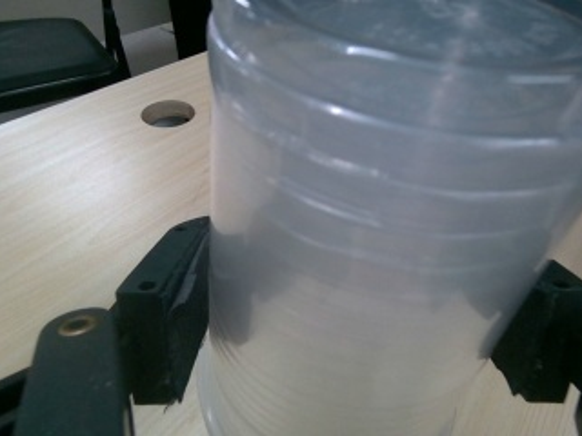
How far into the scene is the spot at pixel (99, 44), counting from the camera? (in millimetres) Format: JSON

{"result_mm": 1043}

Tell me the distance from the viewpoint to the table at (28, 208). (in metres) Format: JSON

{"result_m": 0.277}

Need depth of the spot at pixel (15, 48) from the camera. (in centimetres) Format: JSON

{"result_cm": 97.9}

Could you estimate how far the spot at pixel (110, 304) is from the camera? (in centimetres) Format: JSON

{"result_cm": 22.7}

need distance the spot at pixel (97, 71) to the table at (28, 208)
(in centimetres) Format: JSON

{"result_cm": 82.8}

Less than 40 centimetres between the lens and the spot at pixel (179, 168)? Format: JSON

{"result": true}

